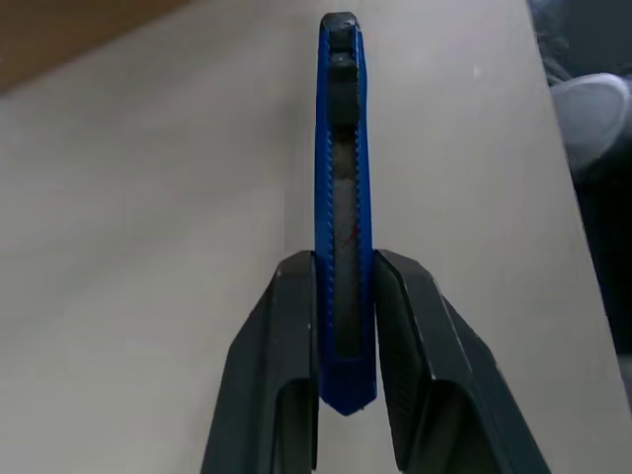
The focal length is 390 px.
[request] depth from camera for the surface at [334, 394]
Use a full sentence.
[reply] Looking through the camera, the surface at [334, 394] is about 3.3 in away.
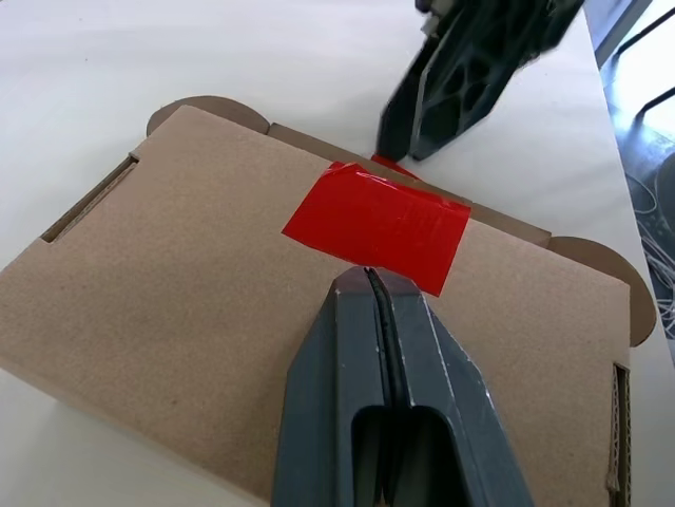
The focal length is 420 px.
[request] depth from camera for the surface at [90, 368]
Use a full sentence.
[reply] Looking through the camera, the surface at [90, 368] is about 3.3 in away.
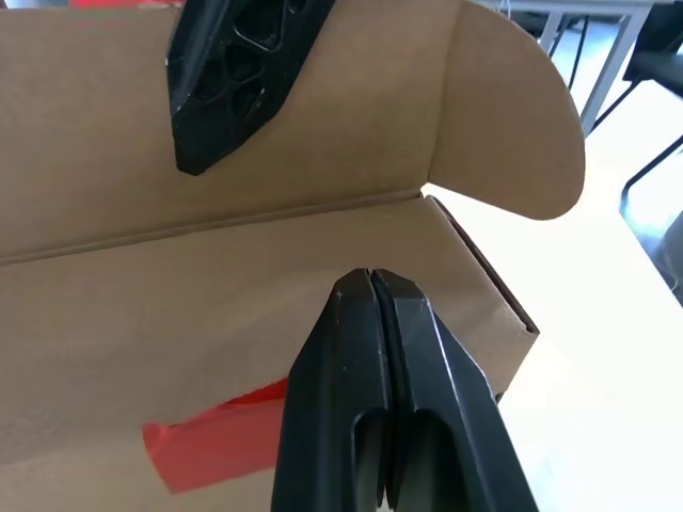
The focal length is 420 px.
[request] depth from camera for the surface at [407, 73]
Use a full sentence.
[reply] Looking through the camera, the surface at [407, 73] is about 5.2 in away.
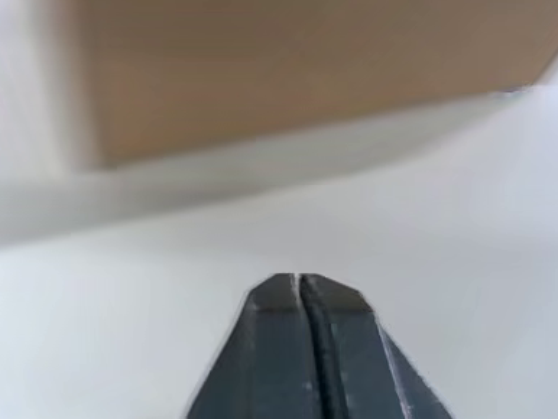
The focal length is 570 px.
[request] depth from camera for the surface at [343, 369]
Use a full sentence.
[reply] Looking through the camera, the surface at [343, 369] is about 2.5 in away.
